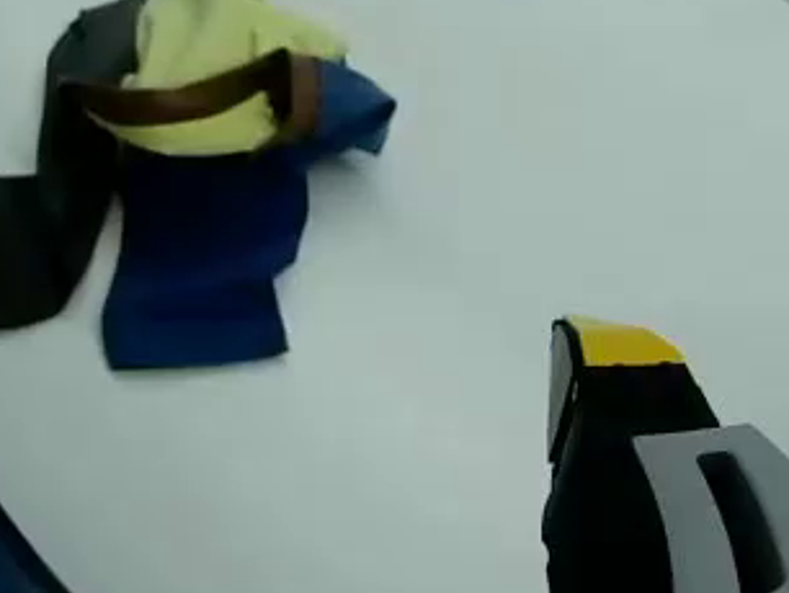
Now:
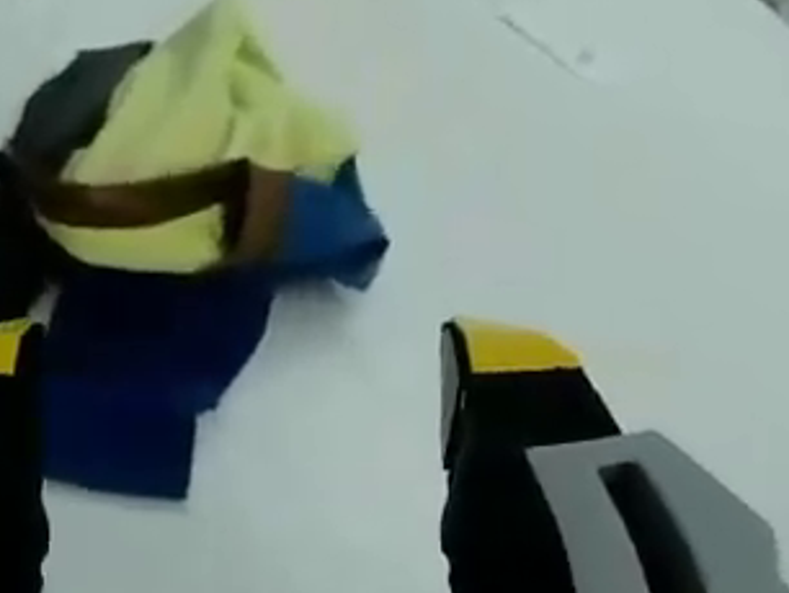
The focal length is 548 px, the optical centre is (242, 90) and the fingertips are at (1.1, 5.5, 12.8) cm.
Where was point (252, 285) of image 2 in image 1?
[291, 164]
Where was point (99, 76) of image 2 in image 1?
[108, 25]
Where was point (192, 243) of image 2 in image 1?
[248, 126]
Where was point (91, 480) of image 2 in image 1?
[182, 356]
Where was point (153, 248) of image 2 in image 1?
[217, 134]
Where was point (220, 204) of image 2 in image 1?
[264, 92]
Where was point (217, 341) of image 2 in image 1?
[268, 216]
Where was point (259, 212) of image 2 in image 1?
[300, 92]
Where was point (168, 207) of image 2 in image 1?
[223, 99]
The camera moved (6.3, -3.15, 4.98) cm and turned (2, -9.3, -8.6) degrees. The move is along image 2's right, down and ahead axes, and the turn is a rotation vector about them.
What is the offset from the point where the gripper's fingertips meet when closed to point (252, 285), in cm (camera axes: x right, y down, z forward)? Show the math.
Match in image 1: (291, 164)
Lens distortion: small
Corrected for the turn = (291, 164) rotated by (-2, 9.3, 8.6) degrees = (369, 199)
Disparity in x = 369 − 252 = 117 px
Pixels from centre = 369 − 242 = 127 px
Depth = (focal length × move right − pixels from centre × move ahead) ÷ disparity = (548 × 6.3 − 127 × 4.98) ÷ 117 = (3452.4 − 632.46) ÷ 117 = 2819.94 ÷ 117 = 24.1 cm
Right of the camera ≈ 0.5 cm
Down from the camera ≈ 9.0 cm
Offset = (right, down, depth) − fingertips = (0.5, 9.0, 24.1) − (1.1, 5.5, 12.8) = (-0.6, 3.5, 11.3) cm
If I closed now, would that point be between the fingertips? no
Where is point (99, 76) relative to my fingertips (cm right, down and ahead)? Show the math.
Match in image 1: (108, 25)
Lens distortion: small
Corrected for the turn = (108, 25) rotated by (-2, 9.3, 8.6) degrees = (209, 33)
Disparity in x = 209 − 99 = 110 px
Pixels from centre = 209 − 242 = -33 px
Depth = (focal length × move right − pixels from centre × move ahead) ÷ disparity = (548 × 6.3 − (-33) × 4.98) ÷ 110 = (3452.4 − (-164.34)) ÷ 110 = 3616.74 ÷ 110 = 32.9 cm
Right of the camera ≈ -8.8 cm
Down from the camera ≈ -0.9 cm
Offset = (right, down, depth) − fingertips = (-8.8, -0.9, 32.9) − (1.1, 5.5, 12.8) = (-9.9, -6.4, 20.1) cm
If I closed now, would that point be between the fingertips? no
